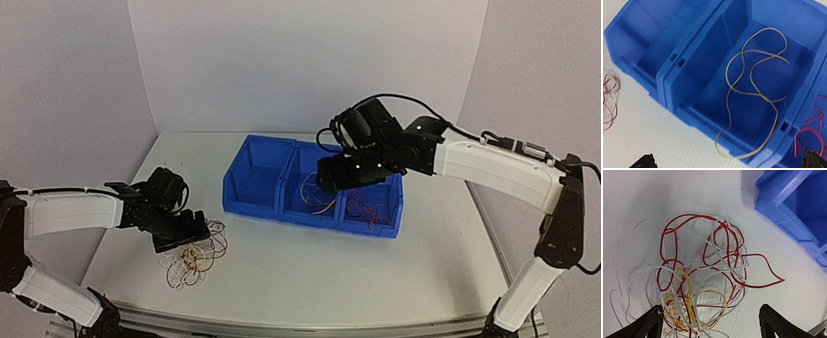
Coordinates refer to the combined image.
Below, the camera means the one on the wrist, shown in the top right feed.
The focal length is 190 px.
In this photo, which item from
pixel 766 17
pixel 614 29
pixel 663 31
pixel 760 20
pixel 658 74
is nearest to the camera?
pixel 658 74

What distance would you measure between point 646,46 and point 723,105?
19.6 centimetres

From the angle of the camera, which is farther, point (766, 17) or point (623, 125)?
point (623, 125)

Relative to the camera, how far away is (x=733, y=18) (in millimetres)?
267

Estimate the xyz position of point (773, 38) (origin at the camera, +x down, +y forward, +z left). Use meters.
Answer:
(-0.084, 0.322, -0.108)

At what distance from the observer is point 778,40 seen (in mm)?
320

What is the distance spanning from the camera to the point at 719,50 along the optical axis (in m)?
0.293

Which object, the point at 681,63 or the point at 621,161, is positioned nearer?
the point at 681,63

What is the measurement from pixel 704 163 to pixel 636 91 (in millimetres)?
189

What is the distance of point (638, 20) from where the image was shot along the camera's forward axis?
0.306 m

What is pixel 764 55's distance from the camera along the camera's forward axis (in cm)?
31.9

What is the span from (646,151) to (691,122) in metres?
0.134

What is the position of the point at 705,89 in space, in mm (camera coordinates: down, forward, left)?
(10, 323, 17)

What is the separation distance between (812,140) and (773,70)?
0.140 metres

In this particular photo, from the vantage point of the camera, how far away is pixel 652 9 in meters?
0.317

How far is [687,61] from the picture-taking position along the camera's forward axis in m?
0.225

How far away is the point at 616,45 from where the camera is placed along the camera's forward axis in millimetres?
291

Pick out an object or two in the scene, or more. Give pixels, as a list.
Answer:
- single cable (749, 94)
